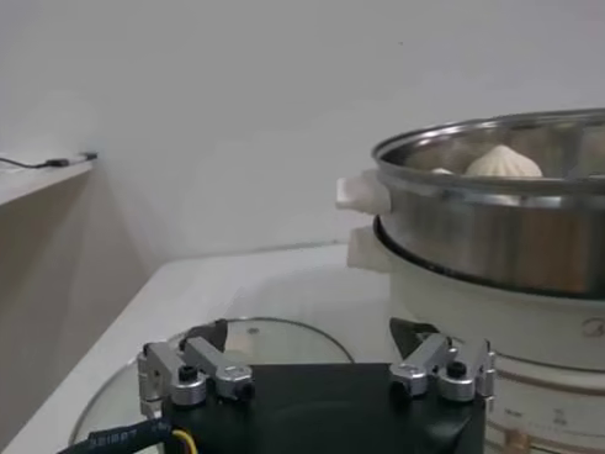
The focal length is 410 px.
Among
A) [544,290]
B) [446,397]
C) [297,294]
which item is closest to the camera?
[446,397]

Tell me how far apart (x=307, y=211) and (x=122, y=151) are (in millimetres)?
356

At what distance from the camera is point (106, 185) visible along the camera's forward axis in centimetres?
75.5

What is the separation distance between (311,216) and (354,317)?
0.272 metres

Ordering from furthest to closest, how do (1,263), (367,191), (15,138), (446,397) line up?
(1,263), (15,138), (367,191), (446,397)

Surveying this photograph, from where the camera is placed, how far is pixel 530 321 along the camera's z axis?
0.870ft

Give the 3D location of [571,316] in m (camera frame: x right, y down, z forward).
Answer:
(0.163, 0.054, 0.252)

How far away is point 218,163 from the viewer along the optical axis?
728 mm

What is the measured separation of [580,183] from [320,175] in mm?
516

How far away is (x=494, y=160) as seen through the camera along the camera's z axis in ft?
1.386

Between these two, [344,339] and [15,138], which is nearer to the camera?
[344,339]

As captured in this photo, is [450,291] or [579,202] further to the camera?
[450,291]

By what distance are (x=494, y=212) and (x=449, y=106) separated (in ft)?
1.540

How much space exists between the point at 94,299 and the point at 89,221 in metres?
0.179

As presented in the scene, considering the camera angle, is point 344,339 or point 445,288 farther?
point 344,339

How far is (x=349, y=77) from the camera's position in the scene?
2.176 feet

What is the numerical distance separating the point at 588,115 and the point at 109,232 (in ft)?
2.554

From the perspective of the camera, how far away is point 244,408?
144 mm

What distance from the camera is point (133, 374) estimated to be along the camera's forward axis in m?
0.463

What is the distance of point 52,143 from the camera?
732mm

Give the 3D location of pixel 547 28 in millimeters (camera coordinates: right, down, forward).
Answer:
(365, -295, 623)

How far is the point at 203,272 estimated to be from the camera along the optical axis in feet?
2.381

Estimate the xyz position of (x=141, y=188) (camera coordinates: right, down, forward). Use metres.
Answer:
(-0.304, -0.073, 0.752)
